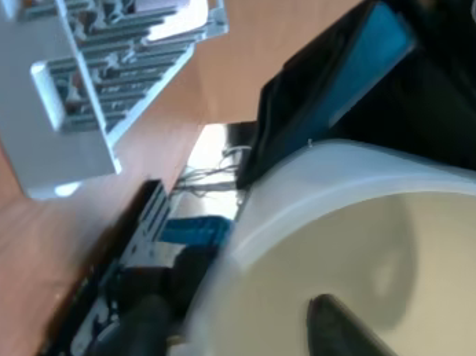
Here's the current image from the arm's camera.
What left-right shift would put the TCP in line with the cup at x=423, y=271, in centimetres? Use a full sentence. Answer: The horizontal offset in the image from the tool tip to the cup at x=423, y=271 is 5.7 centimetres right.
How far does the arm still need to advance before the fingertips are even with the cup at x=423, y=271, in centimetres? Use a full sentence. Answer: Along where the gripper points, the separation between its tips and the cup at x=423, y=271 is 3.2 centimetres.
